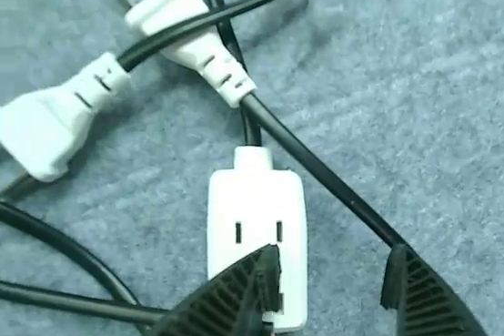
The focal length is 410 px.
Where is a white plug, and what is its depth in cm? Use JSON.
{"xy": [256, 201], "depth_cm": 13.1}
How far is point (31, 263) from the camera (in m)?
0.129
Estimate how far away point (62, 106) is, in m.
0.119
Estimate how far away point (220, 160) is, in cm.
13.7
